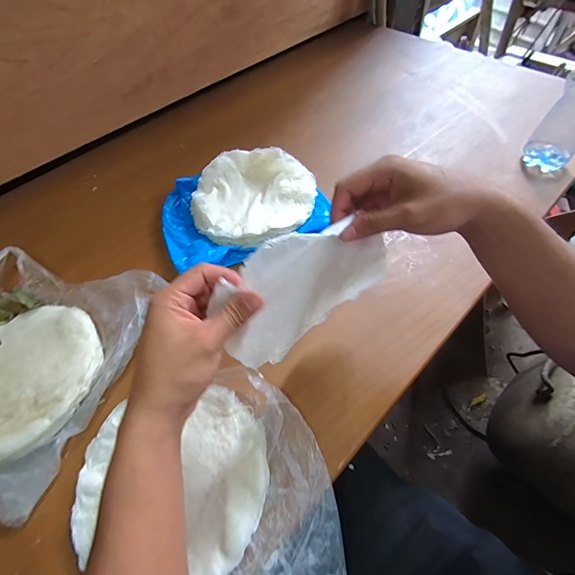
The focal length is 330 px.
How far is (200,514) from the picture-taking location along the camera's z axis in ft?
1.122

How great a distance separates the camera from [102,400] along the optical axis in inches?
16.36

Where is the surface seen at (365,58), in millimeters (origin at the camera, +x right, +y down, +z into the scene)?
(217, -642, 919)

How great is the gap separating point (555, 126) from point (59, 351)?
0.871 metres

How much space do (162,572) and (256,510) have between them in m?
0.140

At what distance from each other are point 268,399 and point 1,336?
0.395 metres

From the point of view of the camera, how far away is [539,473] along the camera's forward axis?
74.6 centimetres

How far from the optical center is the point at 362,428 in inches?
15.44

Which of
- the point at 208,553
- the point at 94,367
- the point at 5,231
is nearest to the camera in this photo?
the point at 208,553

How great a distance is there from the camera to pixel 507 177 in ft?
1.991

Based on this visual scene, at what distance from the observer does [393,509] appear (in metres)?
0.474

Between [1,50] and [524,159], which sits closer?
[1,50]

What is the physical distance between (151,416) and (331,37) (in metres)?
1.152

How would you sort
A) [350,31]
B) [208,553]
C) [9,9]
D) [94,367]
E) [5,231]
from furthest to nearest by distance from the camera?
[350,31] → [5,231] → [9,9] → [94,367] → [208,553]

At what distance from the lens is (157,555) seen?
0.219 meters

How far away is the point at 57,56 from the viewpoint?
0.587m

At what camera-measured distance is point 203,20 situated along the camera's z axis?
2.357 feet

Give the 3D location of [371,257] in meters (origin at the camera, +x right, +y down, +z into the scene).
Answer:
(0.092, -0.033, 0.359)

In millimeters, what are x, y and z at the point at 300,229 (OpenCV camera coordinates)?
(22, -98, 551)

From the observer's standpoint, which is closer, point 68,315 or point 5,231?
point 68,315

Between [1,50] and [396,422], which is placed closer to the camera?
[1,50]

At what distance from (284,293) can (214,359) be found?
0.092 metres

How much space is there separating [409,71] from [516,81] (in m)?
0.256
